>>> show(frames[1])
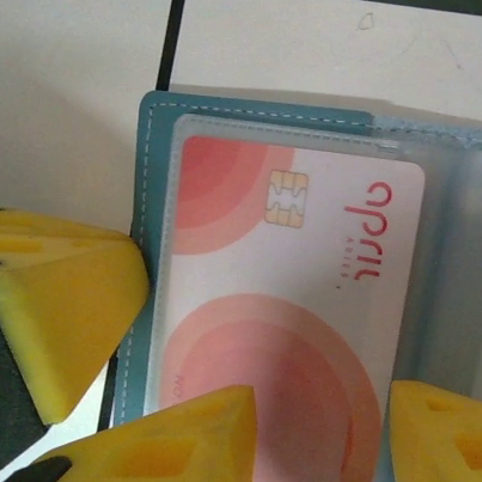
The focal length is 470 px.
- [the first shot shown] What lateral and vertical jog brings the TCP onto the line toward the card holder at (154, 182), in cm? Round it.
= left: 4; up: 3
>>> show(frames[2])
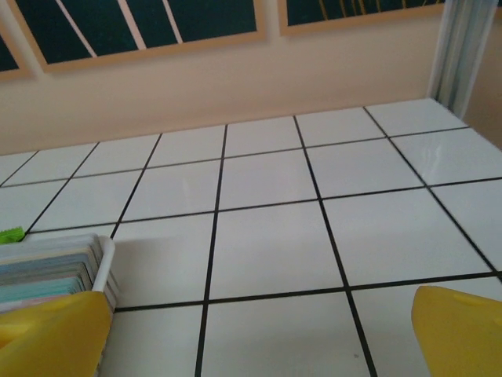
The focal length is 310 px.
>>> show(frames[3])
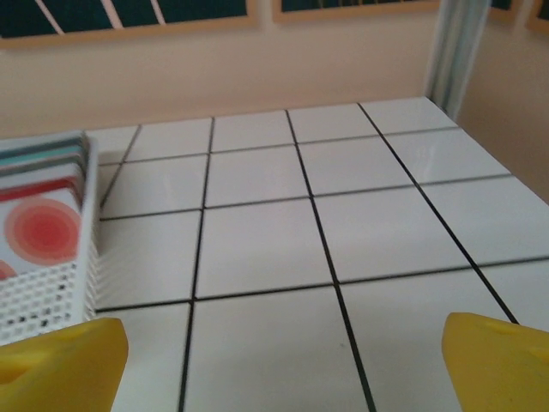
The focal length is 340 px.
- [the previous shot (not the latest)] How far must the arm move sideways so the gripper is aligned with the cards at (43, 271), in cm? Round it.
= left: 13
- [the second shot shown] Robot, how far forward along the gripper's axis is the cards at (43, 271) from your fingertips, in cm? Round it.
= 8
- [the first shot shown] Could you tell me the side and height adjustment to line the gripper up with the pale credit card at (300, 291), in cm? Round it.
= left: 0; up: 2
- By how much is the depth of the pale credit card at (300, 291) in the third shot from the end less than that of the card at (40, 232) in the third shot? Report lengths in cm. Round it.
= 15
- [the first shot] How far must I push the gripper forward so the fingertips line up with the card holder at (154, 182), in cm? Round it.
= 4
